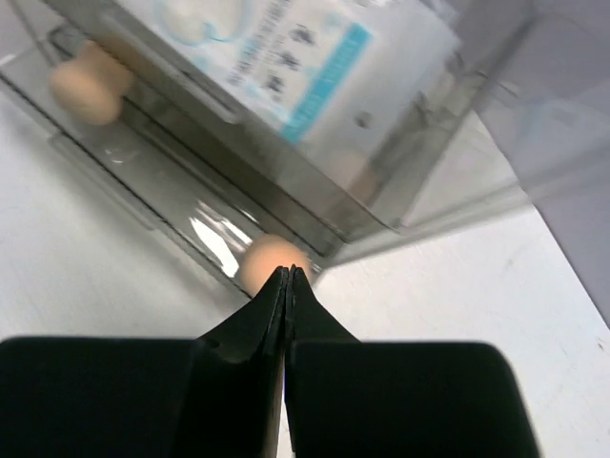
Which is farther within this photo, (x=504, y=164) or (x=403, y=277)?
(x=504, y=164)

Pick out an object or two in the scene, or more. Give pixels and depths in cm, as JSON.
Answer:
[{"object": "corner sponge", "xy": [262, 258], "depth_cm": 20.4}]

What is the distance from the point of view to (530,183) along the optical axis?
1.284 ft

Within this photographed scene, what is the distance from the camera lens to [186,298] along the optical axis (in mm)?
290

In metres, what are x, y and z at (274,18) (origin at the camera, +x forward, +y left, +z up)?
(0.156, 0.013, 0.091)

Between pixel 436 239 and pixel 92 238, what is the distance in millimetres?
297

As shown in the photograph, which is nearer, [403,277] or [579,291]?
[403,277]

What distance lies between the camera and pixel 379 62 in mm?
164

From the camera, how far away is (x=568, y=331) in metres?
0.378

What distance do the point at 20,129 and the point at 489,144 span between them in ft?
1.419

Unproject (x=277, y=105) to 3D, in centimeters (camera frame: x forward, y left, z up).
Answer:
(17.2, 1.3, 5.9)

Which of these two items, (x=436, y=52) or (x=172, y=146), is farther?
(x=172, y=146)

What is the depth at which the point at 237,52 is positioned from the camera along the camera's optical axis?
16.5 centimetres

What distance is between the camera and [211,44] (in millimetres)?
165

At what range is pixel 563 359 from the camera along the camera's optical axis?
37.0 cm

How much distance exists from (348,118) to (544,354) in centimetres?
33.7

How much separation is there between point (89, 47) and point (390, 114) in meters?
0.176

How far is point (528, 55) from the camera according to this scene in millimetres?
333
